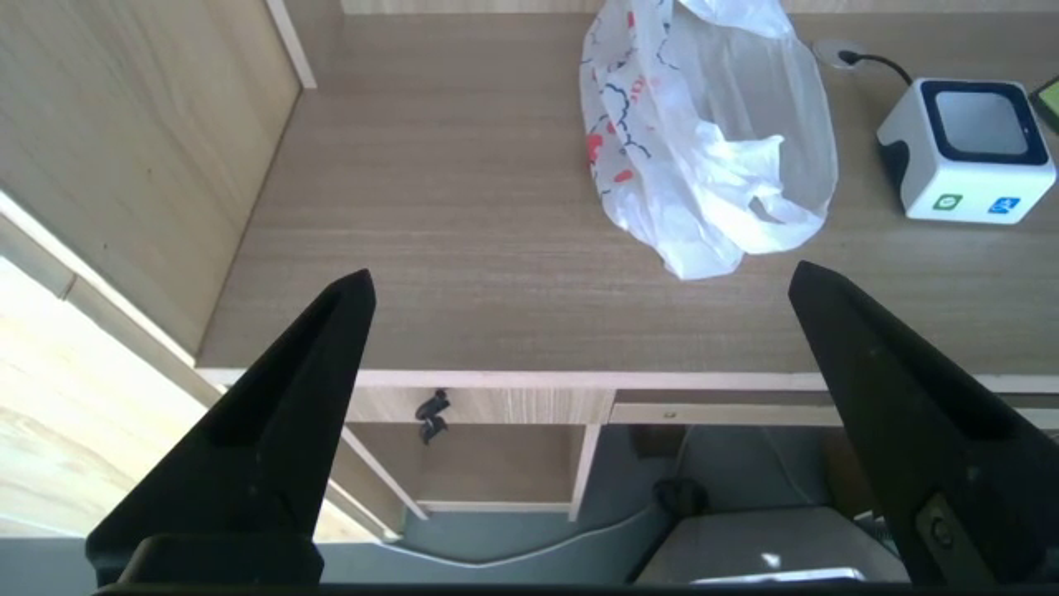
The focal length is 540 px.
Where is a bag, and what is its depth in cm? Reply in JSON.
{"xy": [715, 156], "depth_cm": 33.0}
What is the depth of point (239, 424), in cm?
8.6
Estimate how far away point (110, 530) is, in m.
0.067
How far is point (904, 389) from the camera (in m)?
0.089
